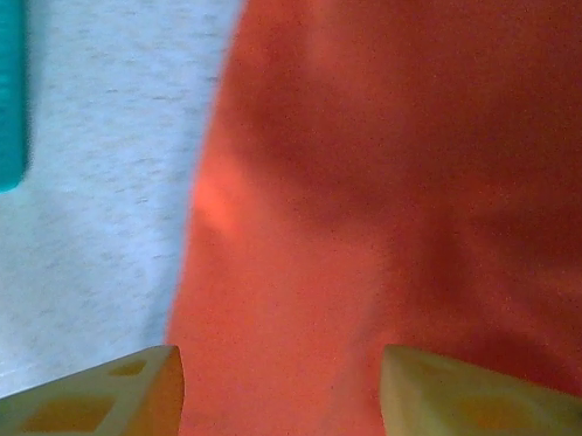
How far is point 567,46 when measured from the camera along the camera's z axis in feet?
0.346

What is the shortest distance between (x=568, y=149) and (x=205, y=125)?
137 mm

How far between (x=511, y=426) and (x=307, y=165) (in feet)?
0.341

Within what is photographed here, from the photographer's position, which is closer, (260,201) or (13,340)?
(260,201)

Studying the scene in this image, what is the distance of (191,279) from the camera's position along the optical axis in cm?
21.4

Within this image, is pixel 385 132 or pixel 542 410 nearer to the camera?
pixel 542 410

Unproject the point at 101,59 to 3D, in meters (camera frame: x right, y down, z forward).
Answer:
(-0.109, -0.091, 0.254)

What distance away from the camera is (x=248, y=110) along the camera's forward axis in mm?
175

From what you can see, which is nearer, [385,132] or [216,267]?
[385,132]

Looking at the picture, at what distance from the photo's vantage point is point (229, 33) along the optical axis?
0.590 feet

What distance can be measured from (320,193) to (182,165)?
0.273 feet

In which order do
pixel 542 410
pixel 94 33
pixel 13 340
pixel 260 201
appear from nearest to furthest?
pixel 542 410, pixel 260 201, pixel 94 33, pixel 13 340

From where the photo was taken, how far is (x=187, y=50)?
0.199 meters

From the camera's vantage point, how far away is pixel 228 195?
18.8 cm

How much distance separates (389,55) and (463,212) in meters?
0.050

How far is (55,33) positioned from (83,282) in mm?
167

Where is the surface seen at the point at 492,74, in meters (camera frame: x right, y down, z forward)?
(0.051, -0.037, 0.117)

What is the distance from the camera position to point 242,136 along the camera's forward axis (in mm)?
179

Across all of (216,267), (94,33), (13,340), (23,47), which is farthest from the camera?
(13,340)

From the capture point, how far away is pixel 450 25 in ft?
0.399

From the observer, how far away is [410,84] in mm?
131

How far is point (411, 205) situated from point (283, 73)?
0.067 meters

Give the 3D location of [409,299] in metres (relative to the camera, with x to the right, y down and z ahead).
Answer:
(0.035, 0.024, 0.138)
